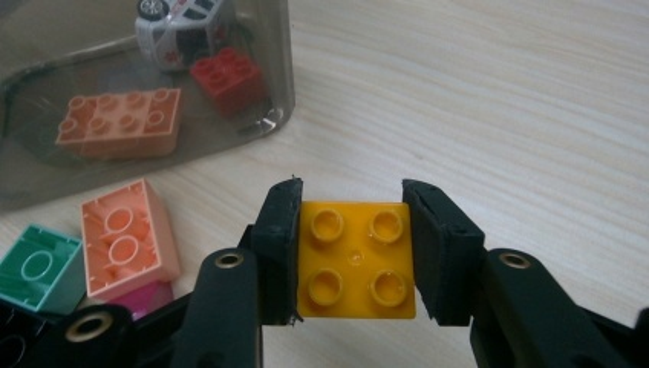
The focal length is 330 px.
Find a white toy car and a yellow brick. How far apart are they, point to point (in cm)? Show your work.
White toy car: at (181, 26), depth ≈ 19.1 cm
Yellow brick: at (354, 247), depth ≈ 9.0 cm
Difference across the image ≈ 14.1 cm
Depth difference = 19.1 - 9.0 = 10.1 cm
Total distance = √(difference across the image² + depth difference²) = √(14.1² + 10.1²) = 17.3 cm
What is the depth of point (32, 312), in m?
0.136
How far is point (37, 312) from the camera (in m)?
0.136
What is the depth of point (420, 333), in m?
0.145
